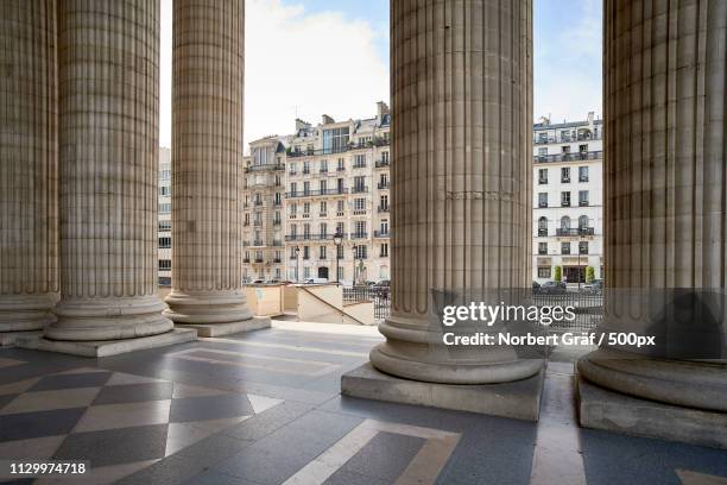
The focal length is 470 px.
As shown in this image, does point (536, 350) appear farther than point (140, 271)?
No

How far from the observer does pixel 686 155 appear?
207 inches

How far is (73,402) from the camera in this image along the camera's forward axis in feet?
20.9

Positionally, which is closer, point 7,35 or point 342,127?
point 7,35

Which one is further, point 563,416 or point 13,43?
point 13,43

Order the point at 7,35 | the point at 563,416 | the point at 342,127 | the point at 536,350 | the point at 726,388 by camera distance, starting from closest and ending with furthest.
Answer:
the point at 726,388, the point at 563,416, the point at 536,350, the point at 7,35, the point at 342,127

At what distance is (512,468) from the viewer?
4.43 metres

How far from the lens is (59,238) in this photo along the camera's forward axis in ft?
33.9

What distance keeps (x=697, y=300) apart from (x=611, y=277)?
1005mm

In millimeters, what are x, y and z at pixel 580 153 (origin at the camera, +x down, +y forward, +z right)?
(-10820, 57812, 26506)

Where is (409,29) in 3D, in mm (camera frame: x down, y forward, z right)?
(-3091, 6855, 663)

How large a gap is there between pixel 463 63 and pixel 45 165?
11.0 metres

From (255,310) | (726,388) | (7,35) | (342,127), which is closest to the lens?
(726,388)

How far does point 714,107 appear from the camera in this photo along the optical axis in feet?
16.8

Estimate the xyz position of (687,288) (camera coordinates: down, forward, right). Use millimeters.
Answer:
(507, 5238, 3586)

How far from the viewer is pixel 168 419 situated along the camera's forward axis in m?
5.72

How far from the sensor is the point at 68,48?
10.2 metres

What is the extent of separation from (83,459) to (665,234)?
6.58 meters

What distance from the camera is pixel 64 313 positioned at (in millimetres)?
9992

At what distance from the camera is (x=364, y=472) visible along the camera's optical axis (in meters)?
4.38

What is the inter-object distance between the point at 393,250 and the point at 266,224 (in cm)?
6633

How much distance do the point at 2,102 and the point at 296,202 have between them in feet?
191

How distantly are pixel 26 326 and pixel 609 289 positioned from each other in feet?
40.9
